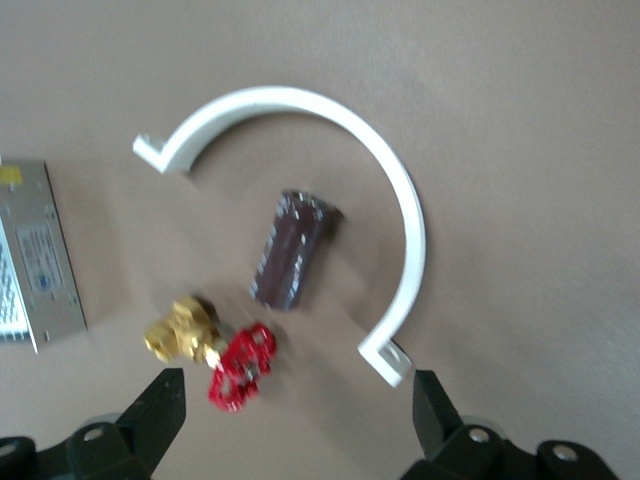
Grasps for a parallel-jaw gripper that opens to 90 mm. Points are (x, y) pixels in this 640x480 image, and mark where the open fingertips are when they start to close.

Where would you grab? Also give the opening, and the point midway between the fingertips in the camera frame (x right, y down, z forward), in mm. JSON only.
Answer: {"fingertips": [[262, 234], [336, 264]], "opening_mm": 47, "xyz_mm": [-14, 3, 221]}

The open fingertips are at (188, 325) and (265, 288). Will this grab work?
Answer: No

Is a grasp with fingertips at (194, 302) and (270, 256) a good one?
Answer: No

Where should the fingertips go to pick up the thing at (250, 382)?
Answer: [[223, 345], [283, 372]]

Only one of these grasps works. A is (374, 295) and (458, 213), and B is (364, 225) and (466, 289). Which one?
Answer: B

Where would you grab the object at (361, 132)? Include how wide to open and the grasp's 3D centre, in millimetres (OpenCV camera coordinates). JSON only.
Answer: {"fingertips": [[348, 156], [385, 108]], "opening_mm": 30, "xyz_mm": [22, -58, 200]}

